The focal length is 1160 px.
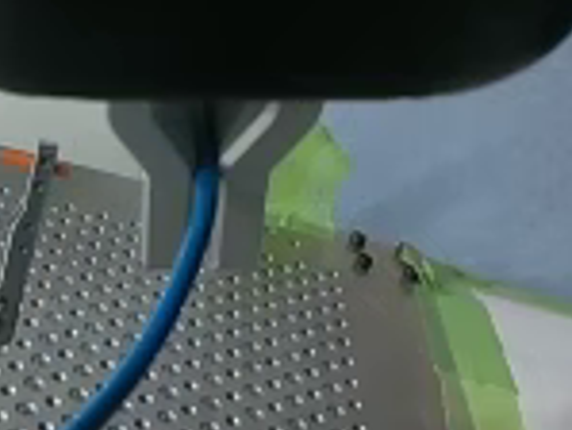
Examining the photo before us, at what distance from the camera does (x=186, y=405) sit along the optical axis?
524 mm

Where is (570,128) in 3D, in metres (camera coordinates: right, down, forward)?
(0.228, -0.071, 0.999)

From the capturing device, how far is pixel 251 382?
56.0 cm

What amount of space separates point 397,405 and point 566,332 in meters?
0.19

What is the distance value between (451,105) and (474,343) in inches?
14.71

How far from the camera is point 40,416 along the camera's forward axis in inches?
18.96

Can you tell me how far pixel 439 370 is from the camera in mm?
628

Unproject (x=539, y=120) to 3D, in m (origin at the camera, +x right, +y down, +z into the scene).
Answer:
(0.205, -0.078, 1.002)

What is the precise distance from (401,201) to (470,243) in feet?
0.20

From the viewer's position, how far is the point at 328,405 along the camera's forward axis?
1.843ft

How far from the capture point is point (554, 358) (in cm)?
68.8

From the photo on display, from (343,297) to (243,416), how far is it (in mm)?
160

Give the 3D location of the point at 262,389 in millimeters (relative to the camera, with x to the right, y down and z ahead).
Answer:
(-11, 83, 558)

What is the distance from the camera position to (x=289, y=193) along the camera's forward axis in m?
0.77

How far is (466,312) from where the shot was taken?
0.71 m

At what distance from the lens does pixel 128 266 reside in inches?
24.78
